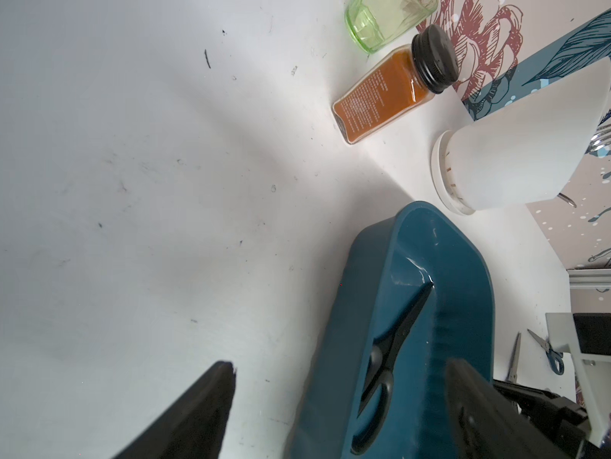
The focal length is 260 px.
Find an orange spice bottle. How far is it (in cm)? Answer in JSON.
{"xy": [417, 70], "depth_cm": 18.9}
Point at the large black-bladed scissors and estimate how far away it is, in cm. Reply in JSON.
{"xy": [384, 351], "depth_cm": 23.6}
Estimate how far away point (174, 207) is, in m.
0.160
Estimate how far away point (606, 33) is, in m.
0.383
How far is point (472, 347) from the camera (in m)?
0.251
